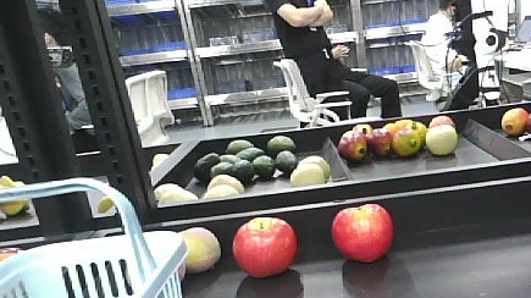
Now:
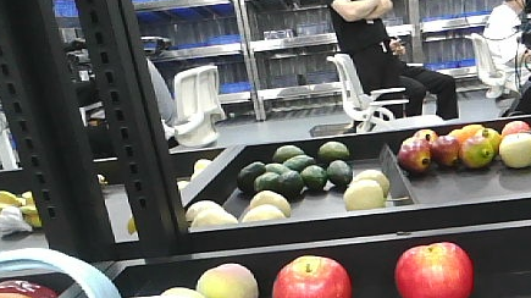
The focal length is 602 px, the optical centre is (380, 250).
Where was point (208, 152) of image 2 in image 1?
[164, 147]
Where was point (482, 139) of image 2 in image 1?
[411, 131]
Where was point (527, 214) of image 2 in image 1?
[441, 184]
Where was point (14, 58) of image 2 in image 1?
[8, 59]
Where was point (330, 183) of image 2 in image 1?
[278, 171]
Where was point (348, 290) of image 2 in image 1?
[294, 243]
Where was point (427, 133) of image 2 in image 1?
[364, 127]
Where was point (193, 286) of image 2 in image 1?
hidden
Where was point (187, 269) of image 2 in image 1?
hidden
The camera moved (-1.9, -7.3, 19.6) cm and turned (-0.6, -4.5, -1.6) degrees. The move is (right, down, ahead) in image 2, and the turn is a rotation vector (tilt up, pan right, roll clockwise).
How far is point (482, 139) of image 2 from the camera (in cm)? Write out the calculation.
In image 1: (411, 131)
Lens distortion: small
Corrected for the turn = (411, 131) rotated by (0.6, 4.5, 1.6) degrees = (462, 125)
Parallax in x = 462 - 482 = -20 px
Pixels from centre = 462 - 380 = 82 px
Depth = (focal length · move right - pixels from centre · move ahead) / parallax = (602 · (-1.9) - 82 · 19.6) / (-20) = (-1143.8 - 1607.2) / (-20) = -2751 / (-20) = 137.6 cm
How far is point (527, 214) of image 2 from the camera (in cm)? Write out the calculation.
In image 1: (441, 184)
Lens distortion: small
Corrected for the turn = (441, 184) rotated by (0.6, 4.5, 1.6) degrees = (491, 179)
Parallax in x = 491 - 527 = -36 px
Pixels from centre = 491 - 380 = 111 px
Depth = (focal length · move right - pixels from centre · move ahead) / parallax = (602 · (-1.9) - 111 · 19.6) / (-36) = (-1143.8 - 2175.6) / (-36) = -3319.4 / (-36) = 92.2 cm
